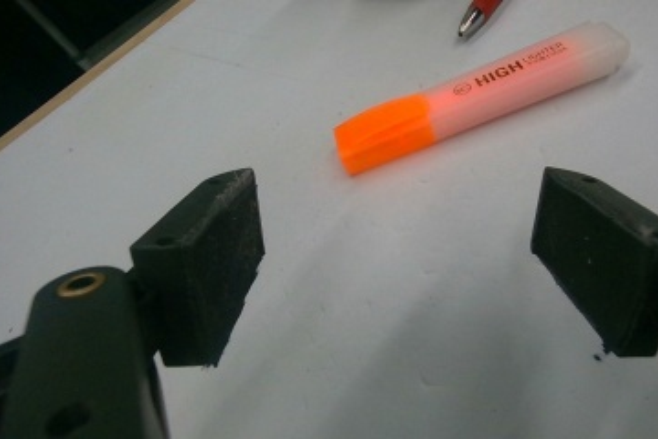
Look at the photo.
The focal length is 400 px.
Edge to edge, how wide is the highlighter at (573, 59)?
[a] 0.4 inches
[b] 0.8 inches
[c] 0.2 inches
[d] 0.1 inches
[b] 0.8 inches
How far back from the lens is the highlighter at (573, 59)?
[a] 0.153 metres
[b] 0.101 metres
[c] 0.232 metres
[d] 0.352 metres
[a] 0.153 metres
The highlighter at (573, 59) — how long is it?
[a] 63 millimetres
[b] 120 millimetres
[b] 120 millimetres
